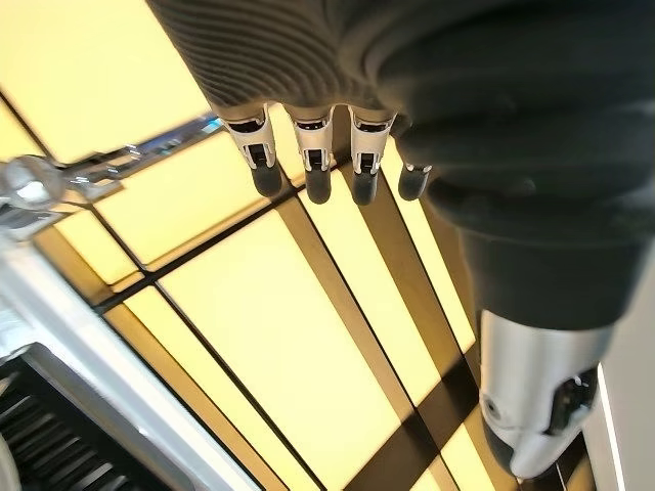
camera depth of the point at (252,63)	3in
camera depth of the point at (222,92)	4in
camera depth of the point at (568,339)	3in
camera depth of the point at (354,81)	3in
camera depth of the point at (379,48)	2in
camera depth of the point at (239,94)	3in
